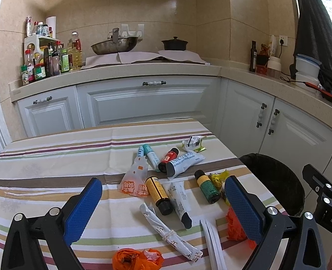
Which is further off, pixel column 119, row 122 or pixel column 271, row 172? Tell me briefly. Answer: Pixel column 119, row 122 is deeper.
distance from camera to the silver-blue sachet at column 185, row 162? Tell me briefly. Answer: I'd estimate 29.2 cm.
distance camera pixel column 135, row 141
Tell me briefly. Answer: Maybe 40.0 cm.
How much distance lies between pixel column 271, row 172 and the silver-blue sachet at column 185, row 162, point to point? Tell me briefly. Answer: roughly 38.2 cm
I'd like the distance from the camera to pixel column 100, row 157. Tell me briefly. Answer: It's 33.2 cm away.
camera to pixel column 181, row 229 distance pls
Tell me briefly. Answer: Its depth is about 19.0 cm.
